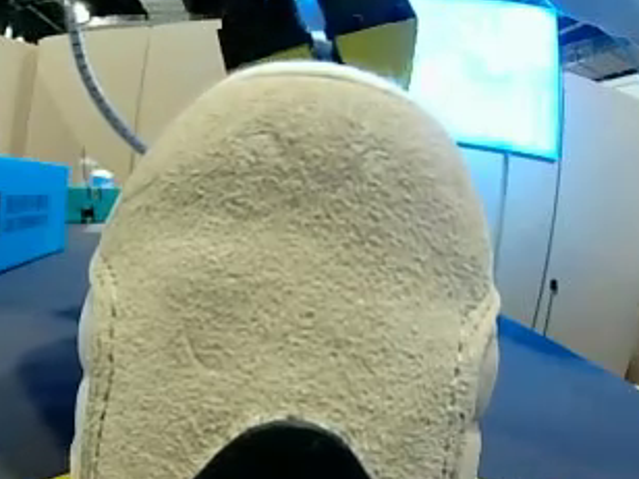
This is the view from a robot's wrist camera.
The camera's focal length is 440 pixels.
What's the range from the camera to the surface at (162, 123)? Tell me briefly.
It's roughly 2303 mm from the lens.
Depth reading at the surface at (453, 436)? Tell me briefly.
Its depth is about 66 mm.
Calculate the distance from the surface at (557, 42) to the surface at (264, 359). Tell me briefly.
I'd say 1875 mm.
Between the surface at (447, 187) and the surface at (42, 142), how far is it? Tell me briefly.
The distance is about 2925 mm.
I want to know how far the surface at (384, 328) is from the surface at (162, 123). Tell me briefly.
Straight line: 2494 mm.
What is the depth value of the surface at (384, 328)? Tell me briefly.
That's 68 mm.
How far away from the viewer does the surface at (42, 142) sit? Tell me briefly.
Estimated at 2336 mm.
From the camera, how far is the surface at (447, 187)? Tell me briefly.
Its depth is about 78 mm.
